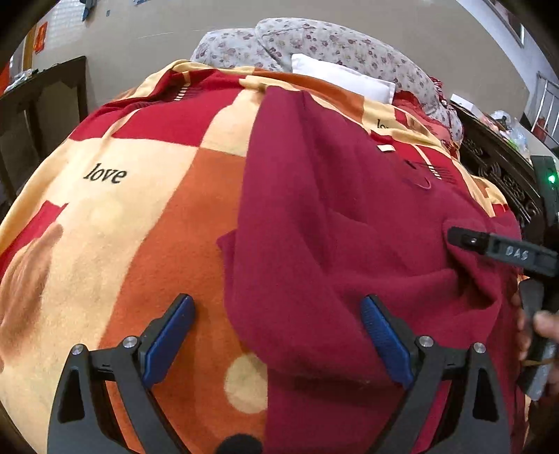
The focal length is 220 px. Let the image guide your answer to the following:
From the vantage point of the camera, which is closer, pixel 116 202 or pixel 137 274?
pixel 137 274

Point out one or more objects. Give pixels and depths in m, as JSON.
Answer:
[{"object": "patterned blanket", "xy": [139, 217], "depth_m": 0.126}]

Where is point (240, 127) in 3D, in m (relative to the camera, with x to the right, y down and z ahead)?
(-0.038, -0.107, 0.192)

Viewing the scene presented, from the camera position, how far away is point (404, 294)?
12.4cm

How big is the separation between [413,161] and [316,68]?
0.518 m

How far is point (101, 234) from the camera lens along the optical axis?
0.108m

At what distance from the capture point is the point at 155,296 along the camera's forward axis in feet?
0.338

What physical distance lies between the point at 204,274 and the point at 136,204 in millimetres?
75

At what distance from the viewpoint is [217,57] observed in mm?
568

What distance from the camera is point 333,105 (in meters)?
0.373

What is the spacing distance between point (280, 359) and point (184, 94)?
415 mm

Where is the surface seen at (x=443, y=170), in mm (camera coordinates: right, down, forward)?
(328, -129, 320)

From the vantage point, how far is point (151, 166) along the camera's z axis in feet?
0.508

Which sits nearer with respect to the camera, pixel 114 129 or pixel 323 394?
pixel 323 394

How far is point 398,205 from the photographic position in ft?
0.573

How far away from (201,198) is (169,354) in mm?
109

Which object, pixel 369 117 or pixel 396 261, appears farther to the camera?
pixel 369 117

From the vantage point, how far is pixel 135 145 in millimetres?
165
